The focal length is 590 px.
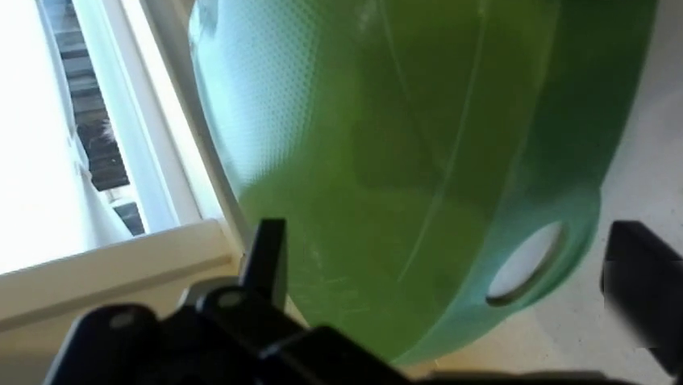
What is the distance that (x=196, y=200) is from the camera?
0.776 meters

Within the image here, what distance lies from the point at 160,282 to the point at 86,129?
1.150ft

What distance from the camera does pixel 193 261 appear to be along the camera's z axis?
2.218 ft

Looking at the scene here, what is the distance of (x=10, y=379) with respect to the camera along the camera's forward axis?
0.570 metres

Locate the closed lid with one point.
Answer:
[409, 114]

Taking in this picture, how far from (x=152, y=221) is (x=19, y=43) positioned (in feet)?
1.099

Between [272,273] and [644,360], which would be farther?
[644,360]

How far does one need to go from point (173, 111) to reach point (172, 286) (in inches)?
9.75

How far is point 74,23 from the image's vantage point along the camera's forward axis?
1.004 metres

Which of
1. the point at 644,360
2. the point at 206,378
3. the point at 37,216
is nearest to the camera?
the point at 206,378

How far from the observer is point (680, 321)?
129 mm

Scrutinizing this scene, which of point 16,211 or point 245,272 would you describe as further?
point 16,211

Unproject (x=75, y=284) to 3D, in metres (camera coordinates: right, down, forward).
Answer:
(-0.283, 0.098, 0.626)

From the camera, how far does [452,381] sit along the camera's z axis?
9.8cm

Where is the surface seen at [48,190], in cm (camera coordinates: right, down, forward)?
(-37.0, -0.3, 74.2)

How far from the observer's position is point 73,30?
0.992 m

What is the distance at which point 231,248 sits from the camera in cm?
68.8

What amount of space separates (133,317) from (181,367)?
1.4 cm
